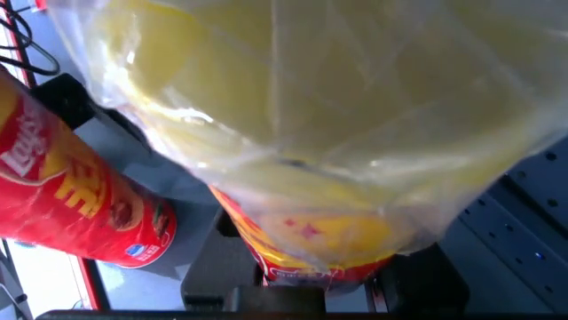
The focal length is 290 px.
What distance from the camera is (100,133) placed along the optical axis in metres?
0.320

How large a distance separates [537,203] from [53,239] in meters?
0.320

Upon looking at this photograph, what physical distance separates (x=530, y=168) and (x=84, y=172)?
29.0cm

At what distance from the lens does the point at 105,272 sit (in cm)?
24.6

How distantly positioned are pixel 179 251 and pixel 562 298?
0.307 m

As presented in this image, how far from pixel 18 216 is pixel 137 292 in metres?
0.138

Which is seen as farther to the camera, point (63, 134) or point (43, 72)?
point (43, 72)

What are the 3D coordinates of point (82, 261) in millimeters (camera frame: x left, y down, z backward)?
(174, 89, -250)

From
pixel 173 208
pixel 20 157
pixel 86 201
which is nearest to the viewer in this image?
pixel 20 157

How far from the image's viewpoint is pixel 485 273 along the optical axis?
0.245m

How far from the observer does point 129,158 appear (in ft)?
1.004

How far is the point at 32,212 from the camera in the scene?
0.438 ft

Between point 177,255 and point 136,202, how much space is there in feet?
0.261

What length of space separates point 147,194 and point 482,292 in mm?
286

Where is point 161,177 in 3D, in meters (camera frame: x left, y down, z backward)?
(0.124, 0.018, -0.295)

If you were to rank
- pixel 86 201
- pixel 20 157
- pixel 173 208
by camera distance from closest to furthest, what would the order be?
pixel 20 157
pixel 86 201
pixel 173 208

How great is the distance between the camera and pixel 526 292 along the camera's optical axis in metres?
0.236

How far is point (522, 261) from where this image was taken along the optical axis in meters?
0.235

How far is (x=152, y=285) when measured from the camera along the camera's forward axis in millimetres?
243

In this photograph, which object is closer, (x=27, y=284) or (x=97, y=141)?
(x=97, y=141)

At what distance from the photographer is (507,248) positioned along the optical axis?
0.779 ft

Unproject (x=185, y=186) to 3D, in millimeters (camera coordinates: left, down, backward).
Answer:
(97, 27, -290)

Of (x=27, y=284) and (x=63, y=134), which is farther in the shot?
(x=27, y=284)
